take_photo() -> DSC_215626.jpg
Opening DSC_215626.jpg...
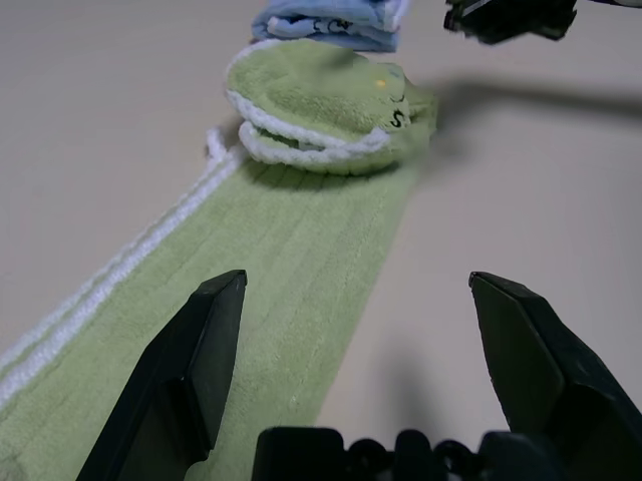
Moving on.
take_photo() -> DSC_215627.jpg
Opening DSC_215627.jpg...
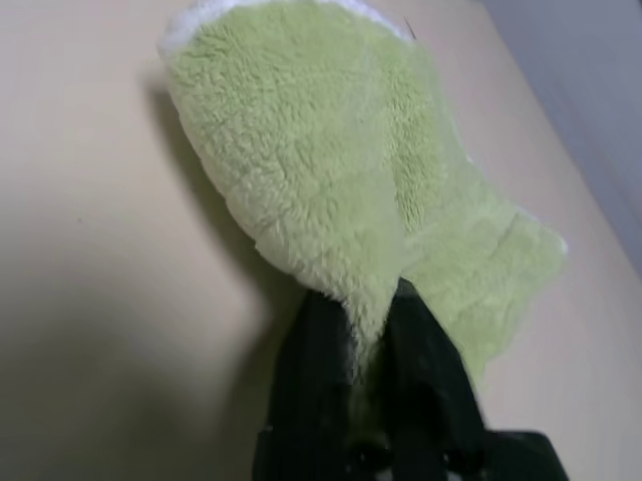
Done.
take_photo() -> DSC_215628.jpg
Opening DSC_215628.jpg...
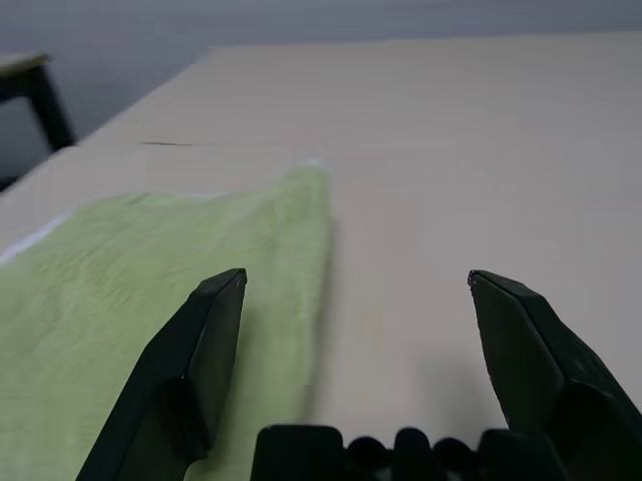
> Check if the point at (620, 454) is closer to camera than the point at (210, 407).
Yes.
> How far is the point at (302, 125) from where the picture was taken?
~44.8 centimetres.
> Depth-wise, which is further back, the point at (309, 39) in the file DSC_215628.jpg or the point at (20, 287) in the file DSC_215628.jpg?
The point at (309, 39) in the file DSC_215628.jpg.
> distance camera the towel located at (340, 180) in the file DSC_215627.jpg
~10.5 centimetres.
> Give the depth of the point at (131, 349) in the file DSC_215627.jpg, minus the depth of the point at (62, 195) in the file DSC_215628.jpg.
-23.2 centimetres.
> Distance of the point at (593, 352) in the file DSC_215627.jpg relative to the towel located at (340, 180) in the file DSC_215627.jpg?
~42.5 centimetres.
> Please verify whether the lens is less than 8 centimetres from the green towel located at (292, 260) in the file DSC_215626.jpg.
No.
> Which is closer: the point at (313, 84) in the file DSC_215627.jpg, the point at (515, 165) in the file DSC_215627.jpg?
The point at (313, 84) in the file DSC_215627.jpg.
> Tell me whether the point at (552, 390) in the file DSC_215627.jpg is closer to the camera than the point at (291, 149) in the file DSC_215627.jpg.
No.
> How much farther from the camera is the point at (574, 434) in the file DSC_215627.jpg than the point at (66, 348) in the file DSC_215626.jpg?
11.3 centimetres.
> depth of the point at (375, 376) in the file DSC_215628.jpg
~17.5 centimetres.
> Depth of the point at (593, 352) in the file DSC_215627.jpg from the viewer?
~40.3 centimetres.
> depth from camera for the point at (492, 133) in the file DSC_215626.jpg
~32.3 centimetres.
